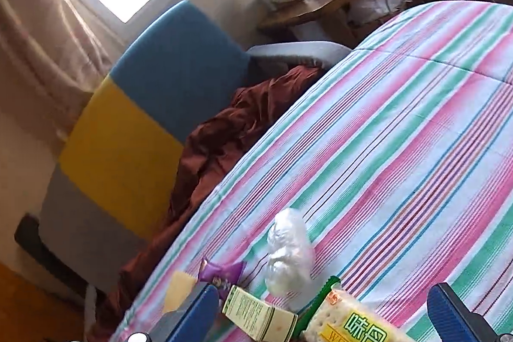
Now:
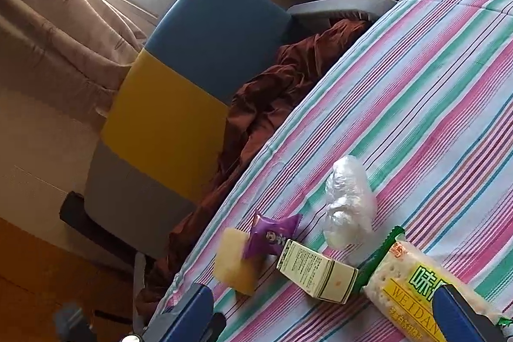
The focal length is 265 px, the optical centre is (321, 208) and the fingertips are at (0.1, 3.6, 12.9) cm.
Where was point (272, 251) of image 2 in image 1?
[218, 295]
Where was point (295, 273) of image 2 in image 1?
[239, 318]
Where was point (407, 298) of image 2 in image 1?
[342, 341]
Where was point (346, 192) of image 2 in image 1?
[286, 244]
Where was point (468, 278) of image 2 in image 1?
[400, 323]
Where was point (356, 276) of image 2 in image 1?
[296, 321]
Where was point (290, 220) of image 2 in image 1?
[235, 266]
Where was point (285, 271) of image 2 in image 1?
[230, 316]
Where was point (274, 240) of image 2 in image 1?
[220, 286]
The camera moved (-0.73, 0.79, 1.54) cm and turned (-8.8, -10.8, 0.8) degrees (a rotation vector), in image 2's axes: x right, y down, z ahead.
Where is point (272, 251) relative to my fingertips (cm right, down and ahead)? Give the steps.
In image 1: (218, 295)
Lens distortion: too large to triangulate
Depth by eye ≈ 26.4 cm
Right of the camera ≈ -5.0 cm
Down from the camera ≈ 4.4 cm
From the fingertips = (right, down, depth) − fingertips = (-5.0, 4.4, 26.4) − (0.1, 3.6, 12.9) = (-5.1, 0.8, 13.5) cm
If I closed now, would that point be between the fingertips? no
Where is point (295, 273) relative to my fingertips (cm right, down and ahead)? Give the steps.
In image 1: (239, 318)
Lens distortion: too large to triangulate
Depth by eye ≈ 20.6 cm
Right of the camera ≈ -2.1 cm
Down from the camera ≈ 5.2 cm
From the fingertips = (right, down, depth) − fingertips = (-2.1, 5.2, 20.6) − (0.1, 3.6, 12.9) = (-2.2, 1.6, 7.7) cm
If I closed now, would that point be between the fingertips? no
